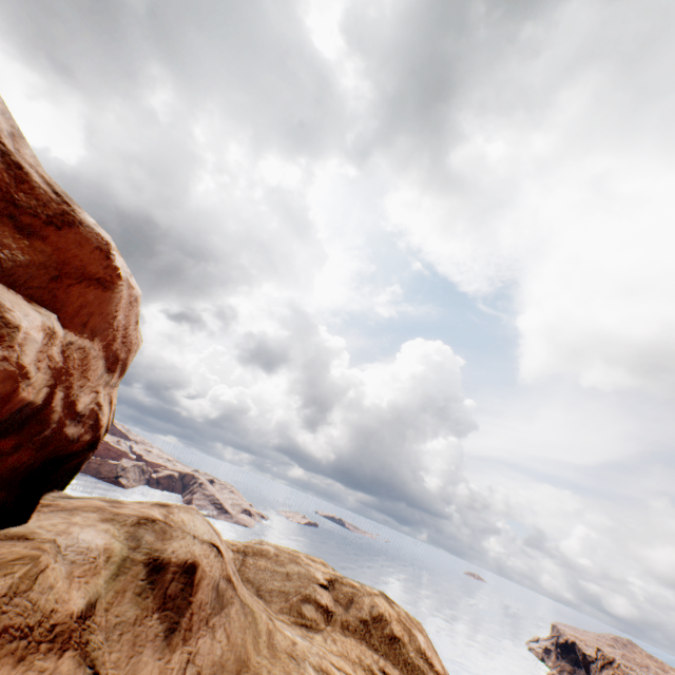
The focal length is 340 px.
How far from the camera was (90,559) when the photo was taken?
364cm

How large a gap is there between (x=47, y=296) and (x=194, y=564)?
3.76 metres

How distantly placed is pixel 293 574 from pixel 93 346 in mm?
6265

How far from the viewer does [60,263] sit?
3.95 meters

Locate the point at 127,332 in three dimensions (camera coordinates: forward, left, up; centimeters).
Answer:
(536, 334, 8)

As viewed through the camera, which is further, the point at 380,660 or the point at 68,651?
the point at 380,660

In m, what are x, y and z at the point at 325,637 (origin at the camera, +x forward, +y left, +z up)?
(5.78, 0.21, -5.14)

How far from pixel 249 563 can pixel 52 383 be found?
6146 millimetres

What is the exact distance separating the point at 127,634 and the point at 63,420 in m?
2.35

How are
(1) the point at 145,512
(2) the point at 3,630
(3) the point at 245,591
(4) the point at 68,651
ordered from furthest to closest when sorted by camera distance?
(3) the point at 245,591
(1) the point at 145,512
(4) the point at 68,651
(2) the point at 3,630

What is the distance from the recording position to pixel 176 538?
4.91m

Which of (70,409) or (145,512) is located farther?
(145,512)

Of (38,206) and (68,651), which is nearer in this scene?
(68,651)

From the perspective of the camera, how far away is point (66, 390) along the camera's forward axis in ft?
12.9

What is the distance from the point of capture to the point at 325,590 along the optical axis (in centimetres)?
701

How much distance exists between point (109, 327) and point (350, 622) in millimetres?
6785

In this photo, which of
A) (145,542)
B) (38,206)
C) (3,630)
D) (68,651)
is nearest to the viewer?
(3,630)

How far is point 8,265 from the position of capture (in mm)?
3365

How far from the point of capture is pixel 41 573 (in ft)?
9.48

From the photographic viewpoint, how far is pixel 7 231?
11.3 ft

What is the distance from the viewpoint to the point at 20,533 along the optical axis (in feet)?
11.1

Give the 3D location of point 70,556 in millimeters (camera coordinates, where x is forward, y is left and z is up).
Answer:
(3527, 2794, -2287)

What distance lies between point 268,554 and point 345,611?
231cm
